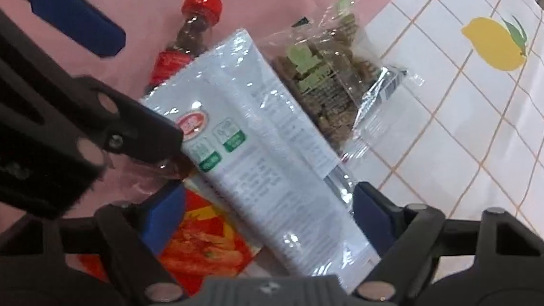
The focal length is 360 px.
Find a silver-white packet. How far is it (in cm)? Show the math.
Location: (271, 148)
Endpoints: (232, 205), (322, 136)
Size in the image = √((322 - 232)² + (205 - 136)²) = 113 px
Actual size ≈ 5.5 cm
Depth = focal length · actual size / size in the image = 360 · 5.5 / 113 = 17.5 cm
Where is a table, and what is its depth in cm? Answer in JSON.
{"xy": [542, 114], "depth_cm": 24.1}
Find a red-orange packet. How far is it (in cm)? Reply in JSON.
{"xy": [205, 247], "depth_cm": 16.3}
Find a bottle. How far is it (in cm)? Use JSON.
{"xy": [193, 31], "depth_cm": 18.6}
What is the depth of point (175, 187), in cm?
12.6
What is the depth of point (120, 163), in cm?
17.6
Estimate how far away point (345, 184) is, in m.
0.180
